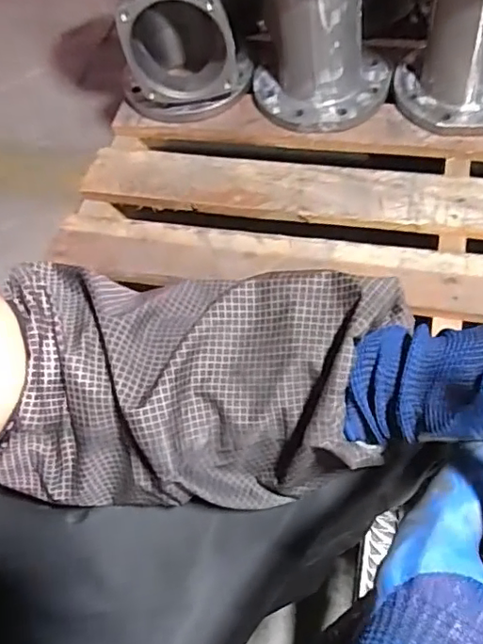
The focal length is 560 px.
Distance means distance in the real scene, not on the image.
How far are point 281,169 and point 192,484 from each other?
0.688 m

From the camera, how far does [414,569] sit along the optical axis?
18.7 cm

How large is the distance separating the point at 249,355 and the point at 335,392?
0.056 metres

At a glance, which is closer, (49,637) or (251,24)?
(49,637)

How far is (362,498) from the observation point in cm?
32.8

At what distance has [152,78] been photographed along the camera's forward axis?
95.5 cm

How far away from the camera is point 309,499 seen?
318 mm

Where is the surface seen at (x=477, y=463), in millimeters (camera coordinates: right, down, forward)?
(98, 59, 213)

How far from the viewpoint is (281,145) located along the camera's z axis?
0.922m

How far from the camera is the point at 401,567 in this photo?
0.623 ft

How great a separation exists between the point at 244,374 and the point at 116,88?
3.625ft

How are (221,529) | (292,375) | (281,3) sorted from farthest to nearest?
(281,3) > (221,529) > (292,375)

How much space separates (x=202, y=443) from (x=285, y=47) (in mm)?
753

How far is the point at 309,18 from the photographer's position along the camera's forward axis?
0.821 m

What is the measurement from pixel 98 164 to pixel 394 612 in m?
0.872

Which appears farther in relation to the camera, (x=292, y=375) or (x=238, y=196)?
(x=238, y=196)

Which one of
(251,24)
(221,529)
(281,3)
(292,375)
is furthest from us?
(251,24)

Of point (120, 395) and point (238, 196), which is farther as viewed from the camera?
point (238, 196)

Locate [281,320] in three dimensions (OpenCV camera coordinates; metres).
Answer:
(0.021, 0.001, 0.275)

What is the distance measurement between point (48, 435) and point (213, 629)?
0.174 metres

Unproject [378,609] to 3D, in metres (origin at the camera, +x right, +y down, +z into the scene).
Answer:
(0.050, 0.105, 0.187)

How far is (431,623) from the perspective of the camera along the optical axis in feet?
0.572

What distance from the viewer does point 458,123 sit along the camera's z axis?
84.4 cm
